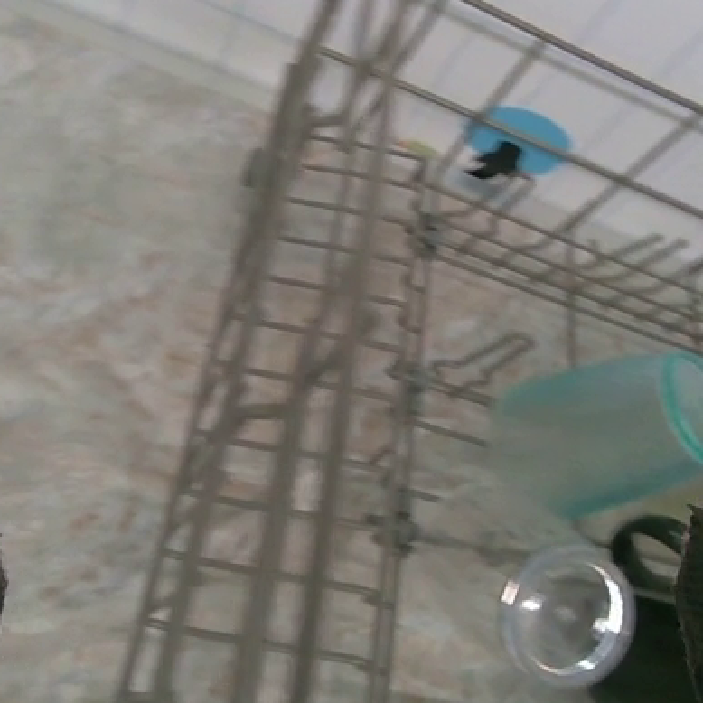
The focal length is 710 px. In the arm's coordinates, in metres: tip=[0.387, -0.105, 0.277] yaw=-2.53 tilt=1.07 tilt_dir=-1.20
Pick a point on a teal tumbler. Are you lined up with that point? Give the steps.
Teal tumbler: at (606, 434)
Where the gripper would land if it went straight down: (104, 677)
Error right in the picture: about 0.195 m
Error up in the picture: about 0.097 m
Picture right, in the arm's axes = (cos(yaw), sin(yaw)) = (cos(-2.53), sin(-2.53)) = (-0.819, -0.574)
Picture up, in the arm's axes = (-sin(yaw), cos(yaw)) = (0.574, -0.819)
Move = error right * picture right + error up * picture up = 0.195 * (-0.819, -0.574) + 0.097 * (0.574, -0.819) = (-0.104, -0.191) m
Target = tip + move = (0.387, -0.105) + (-0.104, -0.191) = (0.283, -0.296) m
Distance to move = sqrt((-0.104)^2 + (-0.191)^2) = 0.217 m
Lined up (within 0.02 m)? 0.217 >= 0.02, so no
